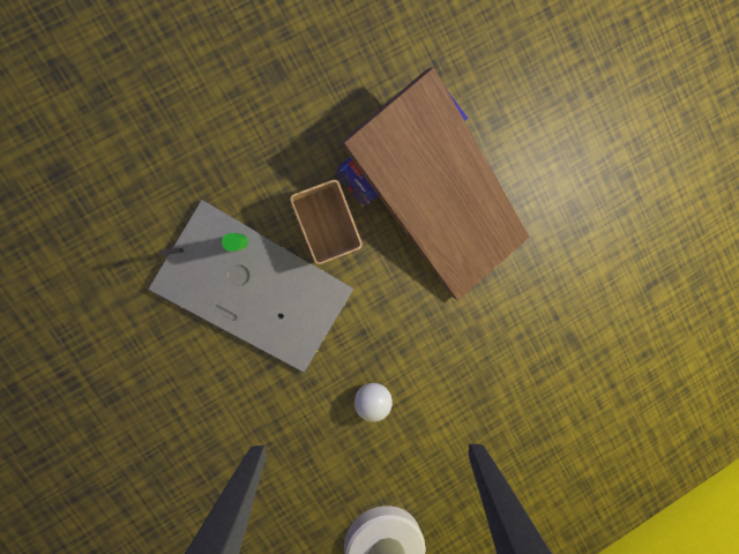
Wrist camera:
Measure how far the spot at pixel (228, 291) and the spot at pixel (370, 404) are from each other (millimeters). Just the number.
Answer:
184
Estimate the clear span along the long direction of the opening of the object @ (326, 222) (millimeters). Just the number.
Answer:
66
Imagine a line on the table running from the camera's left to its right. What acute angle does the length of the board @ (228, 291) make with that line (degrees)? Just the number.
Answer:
31
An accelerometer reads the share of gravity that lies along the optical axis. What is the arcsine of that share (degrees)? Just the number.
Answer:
80
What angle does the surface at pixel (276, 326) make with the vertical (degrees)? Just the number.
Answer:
90
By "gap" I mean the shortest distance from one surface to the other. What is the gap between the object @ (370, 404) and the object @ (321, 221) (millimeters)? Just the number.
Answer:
139
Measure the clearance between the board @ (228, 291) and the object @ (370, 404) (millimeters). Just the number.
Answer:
59
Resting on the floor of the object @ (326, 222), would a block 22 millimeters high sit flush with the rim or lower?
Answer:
Yes
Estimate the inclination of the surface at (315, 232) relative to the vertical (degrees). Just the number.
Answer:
90
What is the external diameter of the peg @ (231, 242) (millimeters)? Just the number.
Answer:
16
